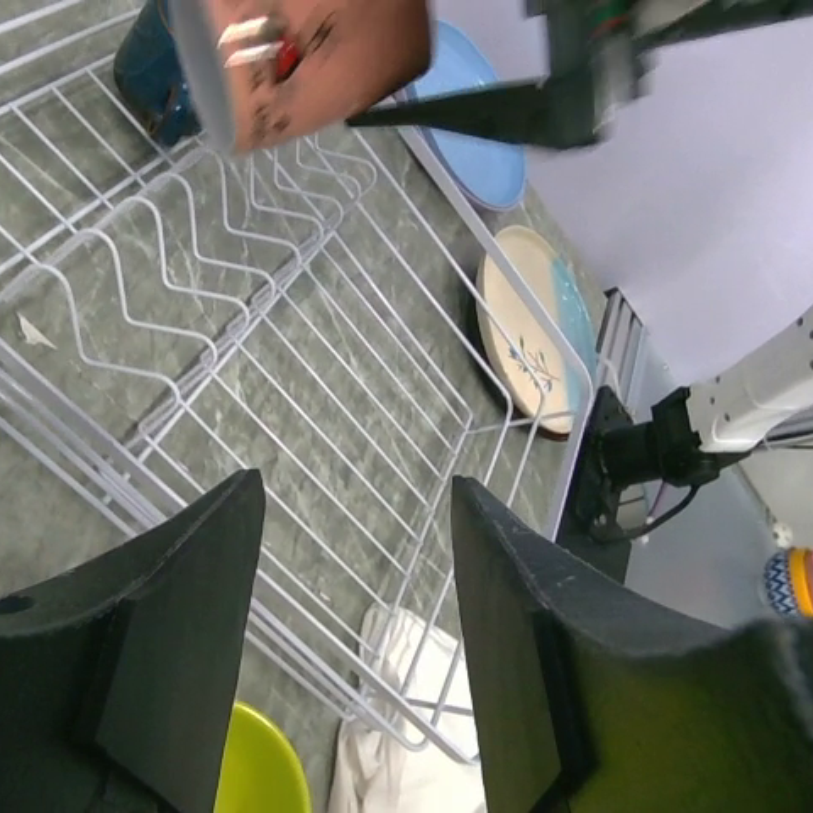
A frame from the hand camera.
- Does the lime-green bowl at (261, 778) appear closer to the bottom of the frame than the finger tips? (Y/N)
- Y.
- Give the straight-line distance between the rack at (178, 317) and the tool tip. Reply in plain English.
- The rack at (178, 317) is located 294 mm from the end effector's fingertips.
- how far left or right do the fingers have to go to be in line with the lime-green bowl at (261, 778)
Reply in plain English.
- Compared with the fingertips, the lime-green bowl sits off to the side by 49 mm to the left.
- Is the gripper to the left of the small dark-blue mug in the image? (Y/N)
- N
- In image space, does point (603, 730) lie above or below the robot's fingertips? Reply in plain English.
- In the photo, point (603, 730) is below the robot's fingertips.
